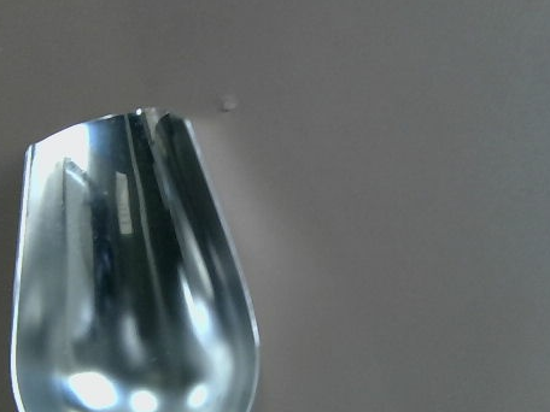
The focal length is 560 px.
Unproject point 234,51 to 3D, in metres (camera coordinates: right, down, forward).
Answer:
(-0.017, -0.063, 0.231)

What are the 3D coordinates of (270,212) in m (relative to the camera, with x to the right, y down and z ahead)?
(-0.002, 0.003, 0.232)

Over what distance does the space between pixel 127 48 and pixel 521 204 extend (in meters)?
0.171

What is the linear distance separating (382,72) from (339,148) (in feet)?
0.109

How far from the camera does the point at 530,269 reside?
8.64 inches

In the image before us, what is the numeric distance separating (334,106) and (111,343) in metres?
0.129

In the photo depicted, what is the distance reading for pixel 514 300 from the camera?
22.1 cm

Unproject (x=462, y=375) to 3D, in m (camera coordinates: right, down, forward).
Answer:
(0.074, 0.068, 0.224)

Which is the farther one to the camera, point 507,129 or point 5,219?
point 5,219

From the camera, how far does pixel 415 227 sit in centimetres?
22.5

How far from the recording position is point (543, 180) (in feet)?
0.714

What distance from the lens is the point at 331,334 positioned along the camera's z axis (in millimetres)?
231

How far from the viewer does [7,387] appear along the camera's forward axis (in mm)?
252

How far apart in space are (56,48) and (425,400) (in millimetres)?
216

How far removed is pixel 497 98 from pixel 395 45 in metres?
0.043

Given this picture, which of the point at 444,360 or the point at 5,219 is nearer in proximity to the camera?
the point at 444,360

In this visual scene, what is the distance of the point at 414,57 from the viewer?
0.222 metres

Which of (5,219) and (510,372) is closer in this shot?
(510,372)

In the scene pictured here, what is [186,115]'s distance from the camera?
0.235 metres

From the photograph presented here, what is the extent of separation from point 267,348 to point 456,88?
12.8 cm

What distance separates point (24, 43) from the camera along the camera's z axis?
0.244m
